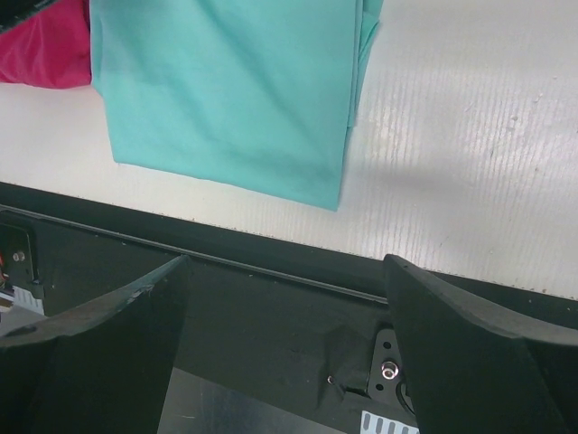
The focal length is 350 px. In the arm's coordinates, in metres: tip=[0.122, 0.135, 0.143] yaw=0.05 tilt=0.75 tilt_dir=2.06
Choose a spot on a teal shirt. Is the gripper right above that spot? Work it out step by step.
Teal shirt: at (226, 90)
Spot straight below the gripper: (353, 209)
Offset right in the picture: about -0.094 m
Offset up in the picture: about 0.088 m
Picture right, in the arm's axes = (cos(yaw), sin(yaw)) = (cos(0.05), sin(0.05)) = (0.999, 0.050)
Picture up, in the arm's axes = (-sin(yaw), cos(yaw)) = (-0.050, 0.999)
Move = offset right * picture right + offset up * picture up = -0.094 * (0.999, 0.050) + 0.088 * (-0.050, 0.999) = (-0.098, 0.083) m
New position = tip + move = (0.122, 0.135) + (-0.098, 0.083) = (0.024, 0.218) m
Distance to move = sqrt((-0.098)^2 + 0.083^2) = 0.128 m
Lined up (within 0.02 m)? 0.128 >= 0.02, so no
